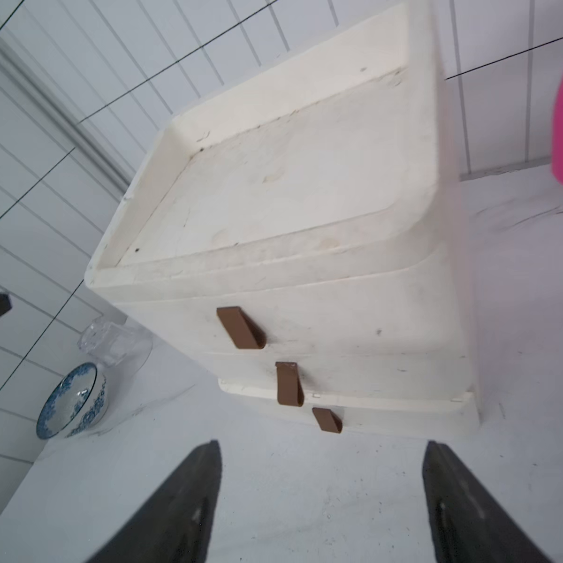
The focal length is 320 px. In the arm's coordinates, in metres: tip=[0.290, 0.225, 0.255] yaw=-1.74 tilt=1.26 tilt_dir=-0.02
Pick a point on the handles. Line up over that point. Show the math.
Handles: pixel (290, 385)
Spot straight below the gripper: (450, 553)
Offset right in the image ≈ -0.079 m
Offset up in the image ≈ 0.091 m
Image right, in the arm's axes = (cos(yaw), sin(yaw)) = (cos(-1.74), sin(-1.74)) = (-0.168, -0.986)
Image up, in the arm's axes = (-sin(yaw), cos(yaw)) = (0.986, -0.168)
Move = offset right × image right + offset up × image up = -0.079 × (-0.168, -0.986) + 0.091 × (0.986, -0.168) = (0.103, 0.063) m
Goal = tip + move = (0.290, 0.225) + (0.103, 0.063) = (0.393, 0.288) m
Distance to move = √(0.103² + 0.063²) = 0.121 m
Lined up before the move (within 0.02 m)? 0.121 ≥ 0.02, so no
